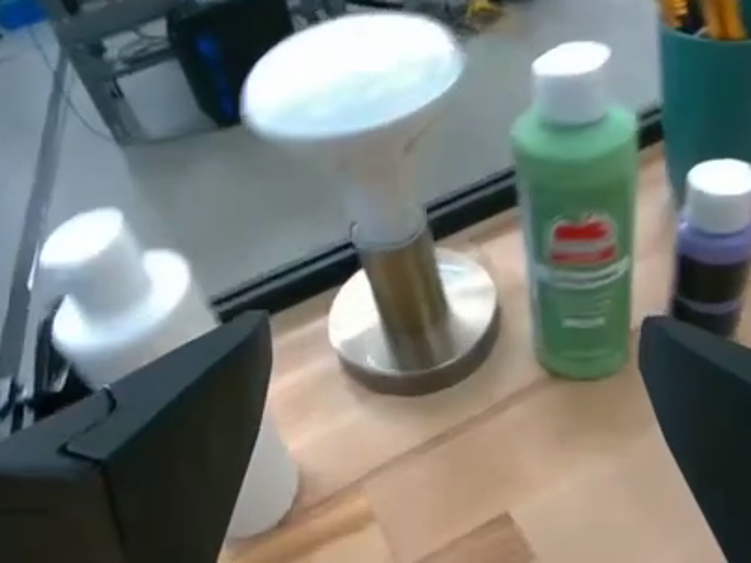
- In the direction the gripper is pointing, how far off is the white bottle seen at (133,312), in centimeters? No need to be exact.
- 8 centimeters
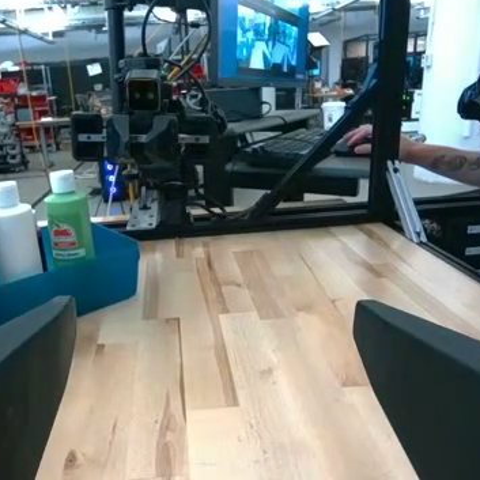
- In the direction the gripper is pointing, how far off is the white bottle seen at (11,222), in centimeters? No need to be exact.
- 33 centimeters
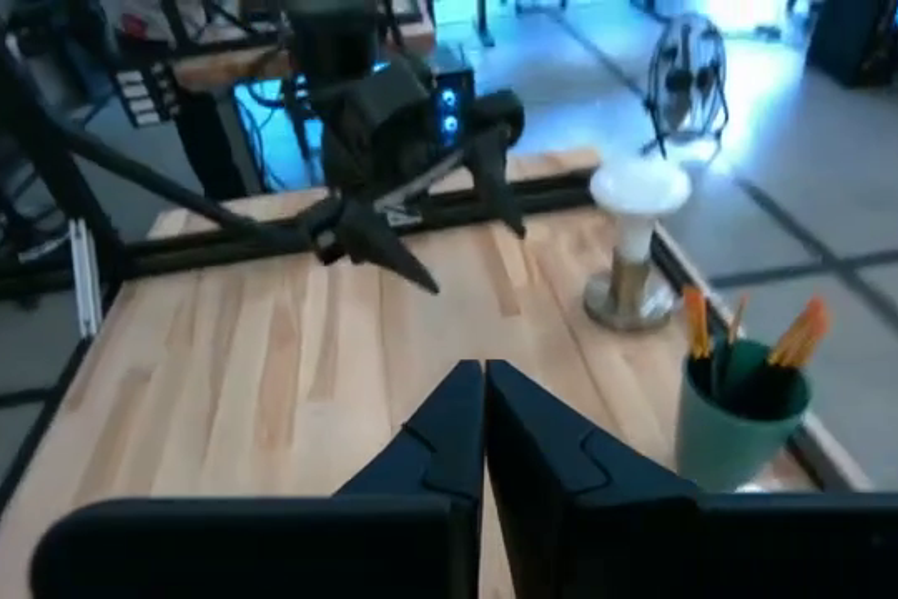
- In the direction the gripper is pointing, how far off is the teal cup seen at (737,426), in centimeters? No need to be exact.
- 22 centimeters
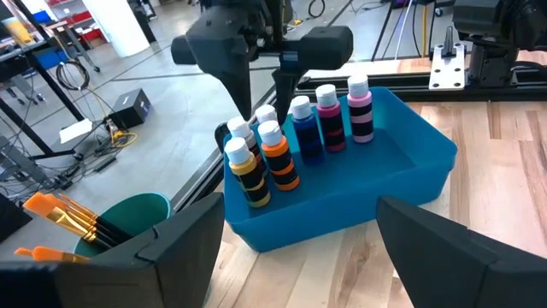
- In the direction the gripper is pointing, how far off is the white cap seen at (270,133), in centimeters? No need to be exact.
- 23 centimeters
